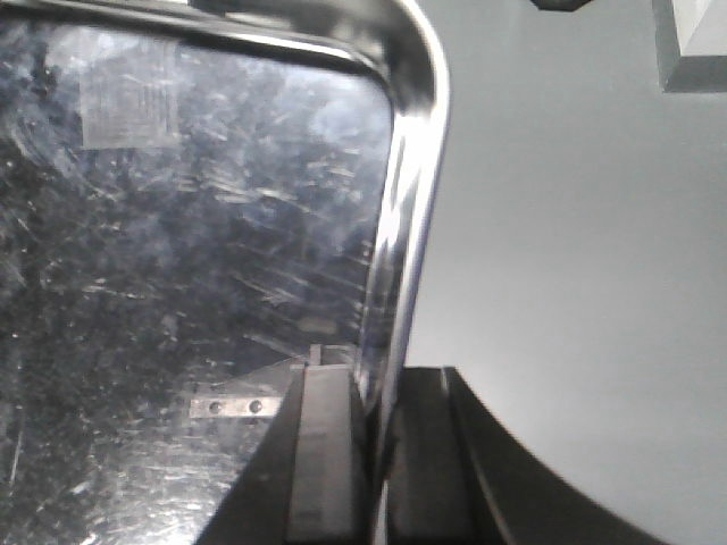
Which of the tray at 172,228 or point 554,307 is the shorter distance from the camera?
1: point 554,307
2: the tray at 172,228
2
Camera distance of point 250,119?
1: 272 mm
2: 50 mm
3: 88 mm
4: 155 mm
4
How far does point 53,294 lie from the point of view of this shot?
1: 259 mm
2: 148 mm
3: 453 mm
2
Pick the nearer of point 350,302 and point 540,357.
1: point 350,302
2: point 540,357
1
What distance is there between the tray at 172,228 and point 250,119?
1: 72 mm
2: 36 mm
2
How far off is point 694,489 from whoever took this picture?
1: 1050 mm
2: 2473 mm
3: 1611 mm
1
